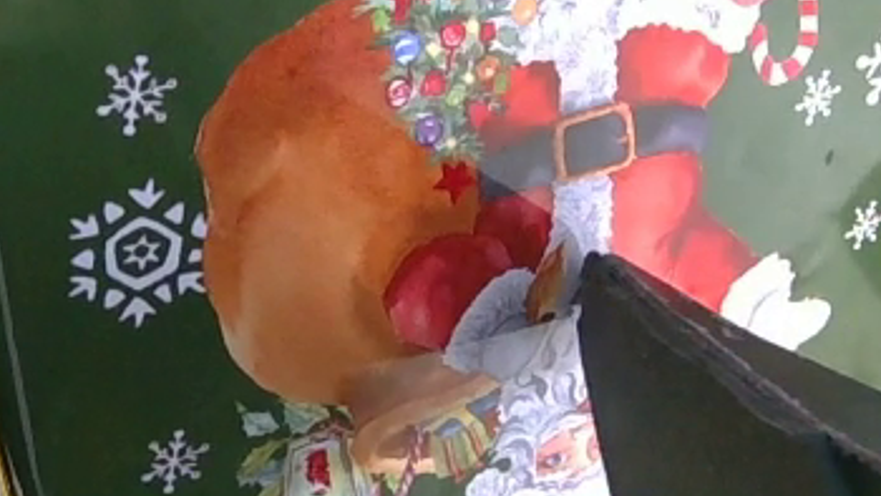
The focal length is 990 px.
Prompt: Tell me how far into the scene the tray at pixel (303, 33) sits, measured from the camera.
Response: 123 millimeters

Prompt: Is the gripper lined up with the tray at pixel (303, 33) to within 18 millimeters? Write 1 for yes and 0 for no.
Response: 0

